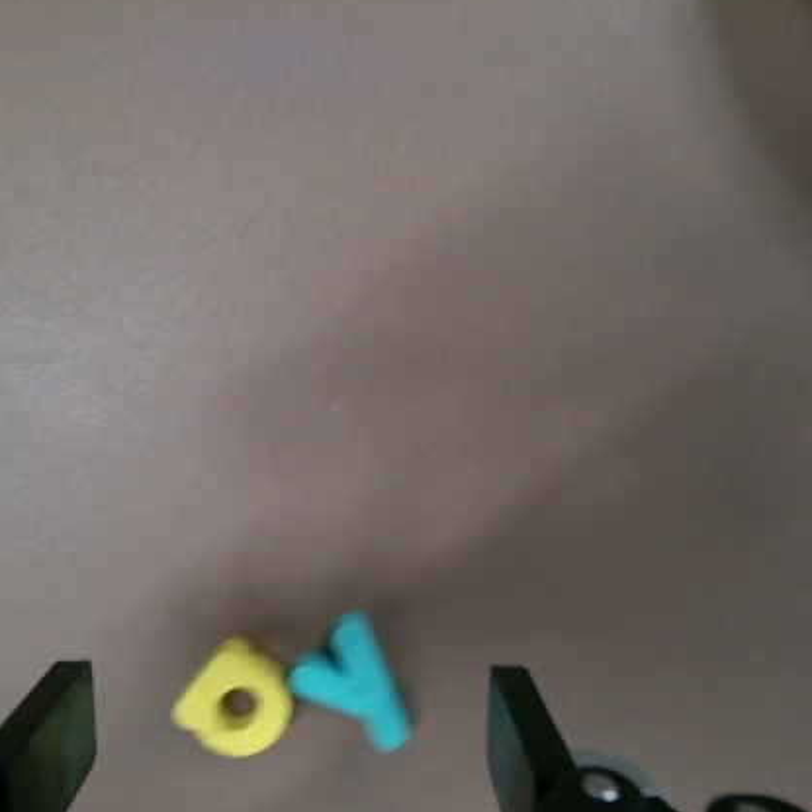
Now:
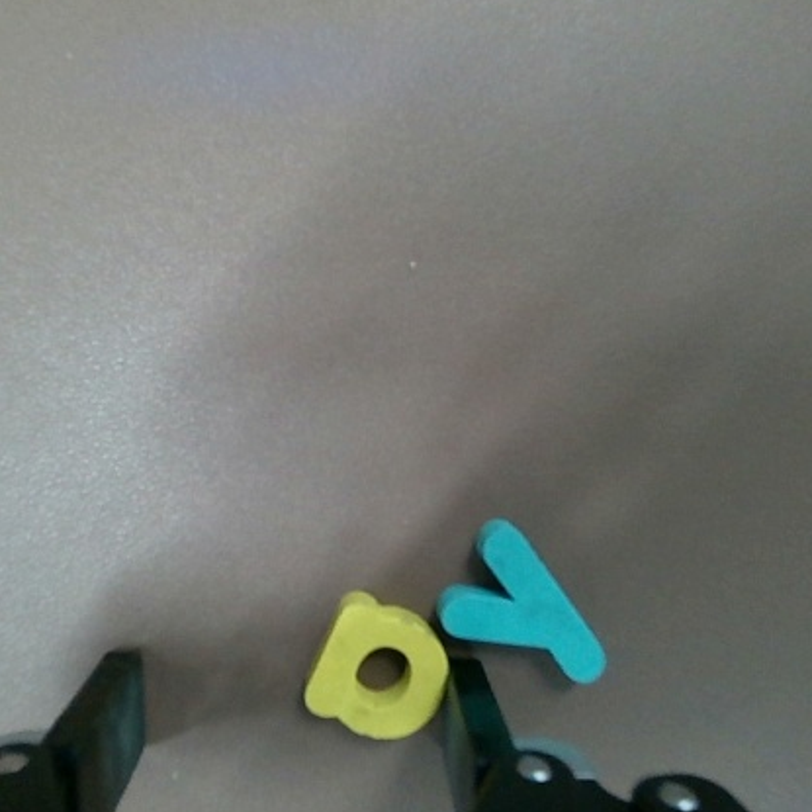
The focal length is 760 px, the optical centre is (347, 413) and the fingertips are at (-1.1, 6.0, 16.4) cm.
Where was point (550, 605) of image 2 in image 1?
[374, 687]
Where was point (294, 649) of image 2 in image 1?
[174, 672]
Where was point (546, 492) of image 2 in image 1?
[398, 599]
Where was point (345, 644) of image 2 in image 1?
[214, 678]
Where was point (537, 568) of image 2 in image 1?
[374, 656]
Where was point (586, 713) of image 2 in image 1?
[380, 772]
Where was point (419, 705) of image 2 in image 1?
[259, 737]
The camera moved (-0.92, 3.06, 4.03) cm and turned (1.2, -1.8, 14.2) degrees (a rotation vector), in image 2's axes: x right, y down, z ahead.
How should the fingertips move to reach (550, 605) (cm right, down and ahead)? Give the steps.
Match in image 1: (374, 687)
Lens distortion: small
Without the rotation = (374, 687) rotated by (-1.2, 1.8, -14.2) degrees = (467, 688)
Shift in x = 467 - 550 = -83 px
Pixels from centre = 467 - 347 = 120 px
Depth = (focal length * move right - pixels from centre * move ahead) / shift = (760 * (-0.92) - 120 * 4.03) / (-83) = (-699.2 - 483.6) / (-83) = -1182.8 / (-83) = 14.3 cm
Right of the camera = (x - centre x) * depth / focal length = (550 - 347) * 14.3 / 760 = 3.8 cm
Down from the camera = (y - centre y) * depth / focal length = (605 - 413) * 14.3 / 760 = 3.6 cm
Offset = (right, down, depth) - fingertips = (3.8, 3.6, 14.3) - (-1.1, 6.0, 16.4) = (4.9, -2.4, -2.1) cm
Between the fingers? no
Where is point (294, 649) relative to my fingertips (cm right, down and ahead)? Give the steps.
Match in image 1: (174, 672)
Lens distortion: small
Without the rotation = (174, 672) rotated by (-1.2, 1.8, -14.2) degrees = (268, 720)
Shift in y = 720 - 649 = 71 px
Pixels from centre = 720 - 413 = 307 px
Depth = (focal length * move down - pixels from centre * move ahead) / shift = (760 * 3.06 - 307 * 4.03) / 71 = (2325.6 - 1237.21) / 71 = 1088.39 / 71 = 15.3 cm
Right of the camera = (x - centre x) * depth / focal length = (294 - 347) * 15.3 / 760 = -1.1 cm
Down from the camera = (y - centre y) * depth / focal length = (649 - 413) * 15.3 / 760 = 4.8 cm
Offset = (right, down, depth) - fingertips = (-1.1, 4.8, 15.3) - (-1.1, 6.0, 16.4) = (0.0, -1.2, -1.1) cm
Between the fingers? maybe
